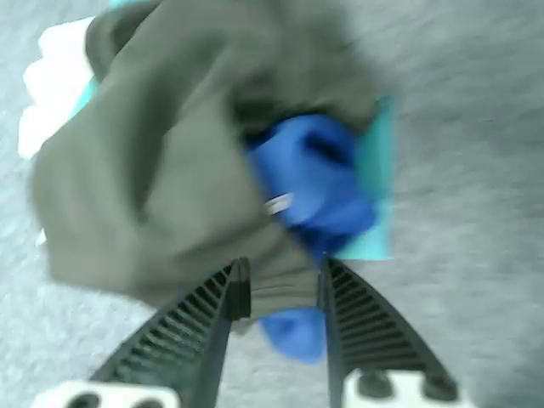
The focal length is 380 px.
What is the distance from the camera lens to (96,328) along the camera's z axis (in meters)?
0.321

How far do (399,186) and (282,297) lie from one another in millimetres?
109

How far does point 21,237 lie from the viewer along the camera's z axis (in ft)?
1.101

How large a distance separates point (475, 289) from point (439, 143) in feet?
0.310

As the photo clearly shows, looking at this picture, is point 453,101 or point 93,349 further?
point 93,349

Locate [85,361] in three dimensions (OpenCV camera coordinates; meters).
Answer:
(-0.157, 0.133, 0.326)

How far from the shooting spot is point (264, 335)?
28.1 cm

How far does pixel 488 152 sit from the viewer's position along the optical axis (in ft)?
0.771

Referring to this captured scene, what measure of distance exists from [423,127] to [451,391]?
20.0 centimetres

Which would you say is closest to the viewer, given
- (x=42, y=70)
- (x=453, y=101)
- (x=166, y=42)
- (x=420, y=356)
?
(x=420, y=356)

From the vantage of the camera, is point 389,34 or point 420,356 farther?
point 389,34

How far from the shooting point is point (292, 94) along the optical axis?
20.9 centimetres

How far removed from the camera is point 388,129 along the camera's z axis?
0.248m

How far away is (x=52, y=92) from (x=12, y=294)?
182 mm

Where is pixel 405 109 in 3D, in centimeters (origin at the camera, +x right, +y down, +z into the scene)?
(8.6, -6.1, 24.6)

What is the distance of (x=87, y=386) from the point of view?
0.238ft

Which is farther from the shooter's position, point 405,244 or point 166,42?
point 405,244

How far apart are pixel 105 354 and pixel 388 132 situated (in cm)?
28.3

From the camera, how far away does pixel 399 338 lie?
9.0 centimetres

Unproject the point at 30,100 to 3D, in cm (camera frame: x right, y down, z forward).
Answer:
(-20.2, -8.7, 32.3)

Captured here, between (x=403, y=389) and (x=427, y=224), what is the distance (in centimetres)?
19.1

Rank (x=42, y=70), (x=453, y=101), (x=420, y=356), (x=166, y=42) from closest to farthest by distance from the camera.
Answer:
(x=420, y=356) < (x=166, y=42) < (x=453, y=101) < (x=42, y=70)

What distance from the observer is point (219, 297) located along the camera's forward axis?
0.112 meters
